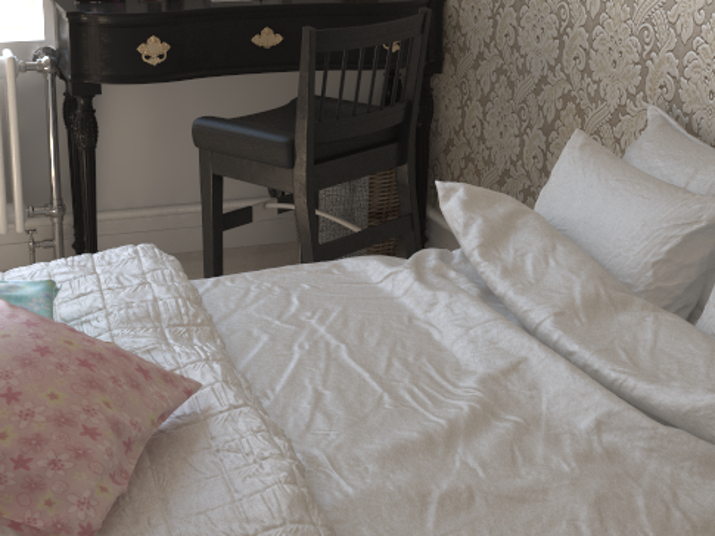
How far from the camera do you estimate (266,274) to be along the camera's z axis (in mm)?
2459

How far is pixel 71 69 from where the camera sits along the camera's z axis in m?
3.46

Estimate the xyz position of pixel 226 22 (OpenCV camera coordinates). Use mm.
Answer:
(-361, -675, 3531)

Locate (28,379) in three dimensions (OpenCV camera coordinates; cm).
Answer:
(-40, 14, 159)

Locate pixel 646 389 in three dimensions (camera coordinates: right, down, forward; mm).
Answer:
(400, 167, 1843)

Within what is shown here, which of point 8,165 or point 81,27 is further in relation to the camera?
point 8,165

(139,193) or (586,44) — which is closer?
(586,44)

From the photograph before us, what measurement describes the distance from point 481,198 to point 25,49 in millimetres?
1806

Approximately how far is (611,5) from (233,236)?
64.2 inches

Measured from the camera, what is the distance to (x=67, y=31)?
3465 mm

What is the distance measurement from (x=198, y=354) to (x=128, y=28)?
1.69m

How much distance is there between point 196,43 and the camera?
3504mm

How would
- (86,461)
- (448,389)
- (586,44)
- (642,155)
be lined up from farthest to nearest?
(586,44), (642,155), (448,389), (86,461)

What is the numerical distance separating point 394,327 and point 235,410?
503mm

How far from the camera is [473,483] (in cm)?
168

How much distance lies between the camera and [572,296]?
2.15m

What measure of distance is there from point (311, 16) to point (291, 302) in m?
1.50

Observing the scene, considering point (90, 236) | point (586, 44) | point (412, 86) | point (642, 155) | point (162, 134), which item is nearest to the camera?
point (642, 155)

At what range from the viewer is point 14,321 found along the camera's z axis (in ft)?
5.54

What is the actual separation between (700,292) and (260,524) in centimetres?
106

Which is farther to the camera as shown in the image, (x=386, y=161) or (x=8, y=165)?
(x=8, y=165)

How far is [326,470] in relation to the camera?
5.64ft

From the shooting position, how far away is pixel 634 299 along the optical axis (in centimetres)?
213
